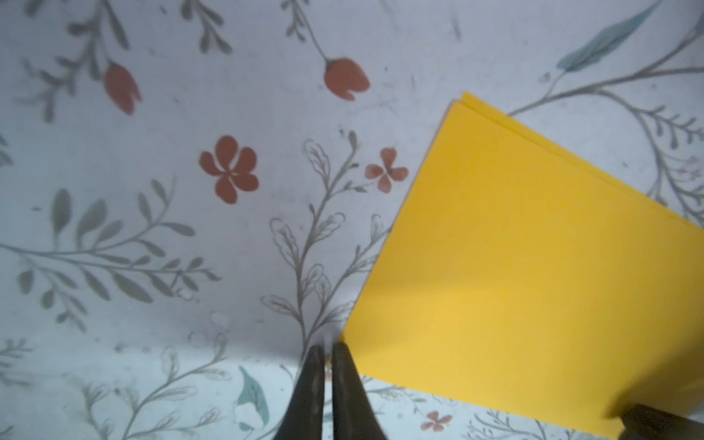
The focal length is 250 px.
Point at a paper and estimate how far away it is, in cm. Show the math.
Position in the image: (529, 307)
Opposite edges: (500, 410), (611, 177)
Apparent span = sqrt((611 - 500)**2 + (410 - 177)**2) = 258 px
Physical span ~ 10.1 cm
Distance from the camera = focal length * physical span / apparent span = 250 * 10.1 / 258 = 9.8 cm
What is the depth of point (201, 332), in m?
0.09
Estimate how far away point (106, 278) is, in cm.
7.9
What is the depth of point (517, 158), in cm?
7.5
